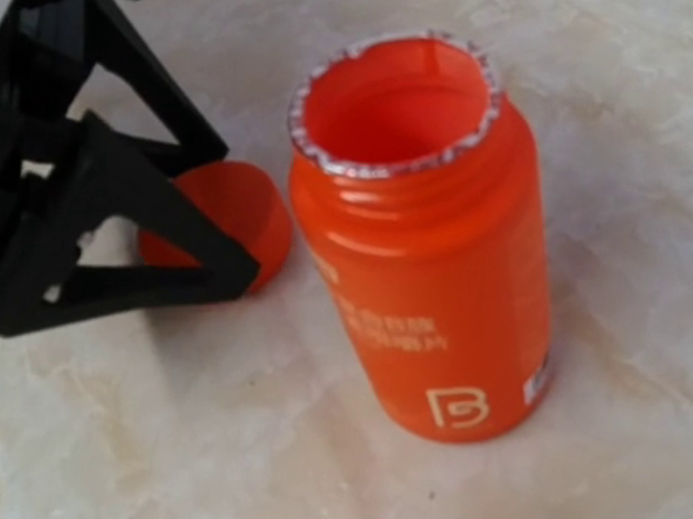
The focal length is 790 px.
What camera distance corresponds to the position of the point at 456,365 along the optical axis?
17.6cm

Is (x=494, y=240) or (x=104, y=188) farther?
(x=104, y=188)

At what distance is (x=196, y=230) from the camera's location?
21.9 cm

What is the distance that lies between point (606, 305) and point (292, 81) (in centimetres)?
16.7

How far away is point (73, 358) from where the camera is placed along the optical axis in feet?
0.87

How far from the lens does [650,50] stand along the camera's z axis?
29.0cm

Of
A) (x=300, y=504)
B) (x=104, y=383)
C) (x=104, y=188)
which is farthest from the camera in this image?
(x=104, y=383)

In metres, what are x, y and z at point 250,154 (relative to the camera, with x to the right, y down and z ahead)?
(-0.037, -0.041, 0.306)

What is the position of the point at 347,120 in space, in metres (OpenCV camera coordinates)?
(0.000, -0.028, 0.161)

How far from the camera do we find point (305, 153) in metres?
0.15

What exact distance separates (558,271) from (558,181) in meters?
0.04

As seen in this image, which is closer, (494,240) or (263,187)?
(494,240)

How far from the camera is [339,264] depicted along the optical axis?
15.7cm

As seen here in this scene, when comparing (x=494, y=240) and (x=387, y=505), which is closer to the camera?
(x=494, y=240)

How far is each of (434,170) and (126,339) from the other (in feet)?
0.53

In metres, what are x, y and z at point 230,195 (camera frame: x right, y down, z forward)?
(-0.039, -0.022, 0.268)

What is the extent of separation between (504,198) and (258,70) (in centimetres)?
21.6

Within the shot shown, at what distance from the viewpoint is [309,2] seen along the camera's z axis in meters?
0.36

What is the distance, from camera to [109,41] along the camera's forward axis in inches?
9.91

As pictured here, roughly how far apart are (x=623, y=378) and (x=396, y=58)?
0.11 m

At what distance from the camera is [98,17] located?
0.25 m

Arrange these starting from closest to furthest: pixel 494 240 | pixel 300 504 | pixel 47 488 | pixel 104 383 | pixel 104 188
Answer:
pixel 494 240, pixel 104 188, pixel 300 504, pixel 47 488, pixel 104 383

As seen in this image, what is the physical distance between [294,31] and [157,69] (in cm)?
10.4
